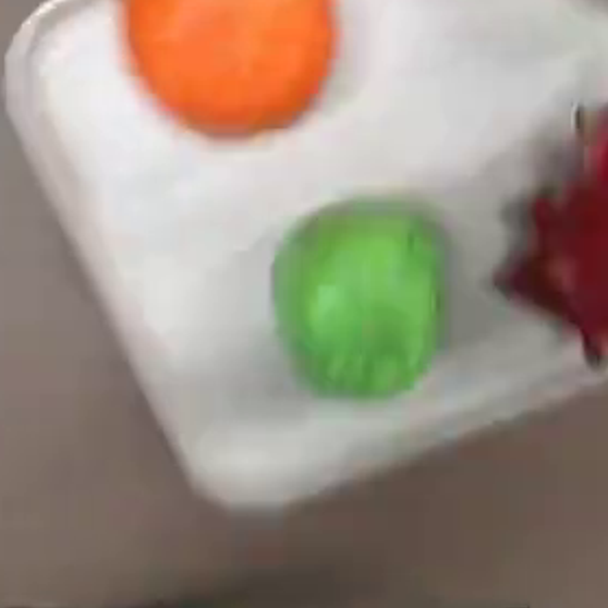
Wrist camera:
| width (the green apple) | 65 millimetres |
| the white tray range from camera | 337 millimetres |
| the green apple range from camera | 286 millimetres |
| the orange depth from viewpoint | 258 millimetres |
